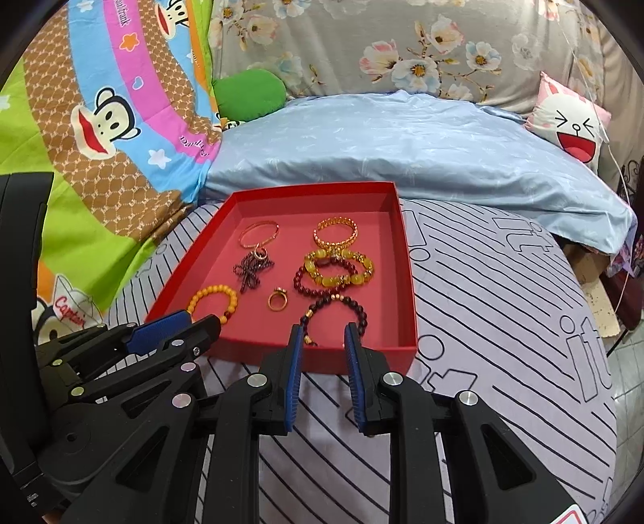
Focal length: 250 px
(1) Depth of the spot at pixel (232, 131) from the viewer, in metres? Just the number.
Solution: 0.763
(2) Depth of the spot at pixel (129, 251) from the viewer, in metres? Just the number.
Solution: 0.344
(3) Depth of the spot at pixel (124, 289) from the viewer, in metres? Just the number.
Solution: 0.308
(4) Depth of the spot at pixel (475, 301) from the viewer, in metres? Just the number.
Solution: 0.217
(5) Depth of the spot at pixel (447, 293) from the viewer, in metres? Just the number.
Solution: 0.231
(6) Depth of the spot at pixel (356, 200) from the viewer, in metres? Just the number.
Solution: 0.335
